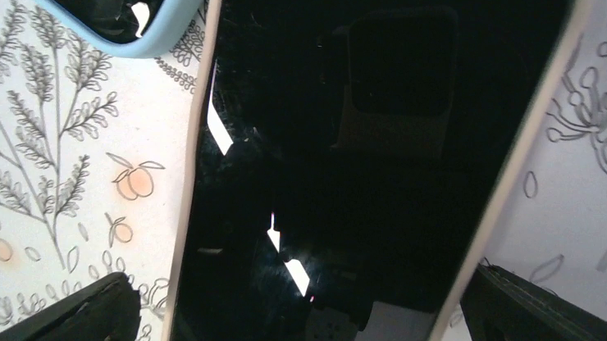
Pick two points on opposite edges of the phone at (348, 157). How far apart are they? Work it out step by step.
True size ≈ 8.6 cm
Endpoints: (190, 138), (514, 178)
Size in pixels = sqrt((514 - 190)^2 + (178 - 138)^2) = 326 px
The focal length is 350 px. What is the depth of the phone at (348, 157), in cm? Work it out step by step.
Depth = focal length * true size / size in pixels = 350 * 8.6 / 326 = 9.2 cm
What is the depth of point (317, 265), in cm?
10.3
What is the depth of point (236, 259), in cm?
10.7
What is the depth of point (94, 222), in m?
0.118
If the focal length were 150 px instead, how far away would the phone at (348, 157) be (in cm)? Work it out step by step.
Depth = focal length * true size / size in pixels = 150 * 8.6 / 326 = 4.0 cm
